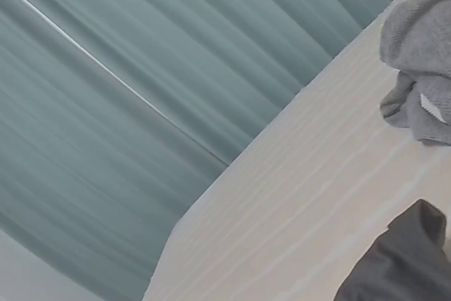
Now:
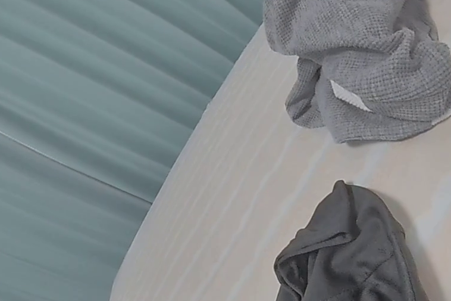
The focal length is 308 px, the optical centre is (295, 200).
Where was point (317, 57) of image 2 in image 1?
[414, 75]
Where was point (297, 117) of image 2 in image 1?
[387, 116]
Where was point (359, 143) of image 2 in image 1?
[431, 144]
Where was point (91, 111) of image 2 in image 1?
[193, 71]
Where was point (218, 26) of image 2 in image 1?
[324, 20]
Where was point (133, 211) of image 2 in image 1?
[209, 169]
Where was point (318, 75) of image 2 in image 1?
[411, 88]
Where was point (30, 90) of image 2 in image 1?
[141, 40]
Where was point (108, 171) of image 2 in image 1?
[195, 128]
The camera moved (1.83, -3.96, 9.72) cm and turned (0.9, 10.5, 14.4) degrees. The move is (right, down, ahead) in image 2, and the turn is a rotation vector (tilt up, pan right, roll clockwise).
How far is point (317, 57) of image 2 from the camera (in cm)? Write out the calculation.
In image 1: (414, 75)
Lens distortion: too large to triangulate
Estimated depth ≈ 25.5 cm
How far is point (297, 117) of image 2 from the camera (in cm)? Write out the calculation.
In image 1: (387, 116)
Lens distortion: small
Corrected for the turn = (387, 116) rotated by (-0.9, -10.5, -14.4) degrees = (306, 111)
Parallax in x = 306 - 297 = 9 px, too small to triangulate
Estimated depth ≈ 35.1 cm
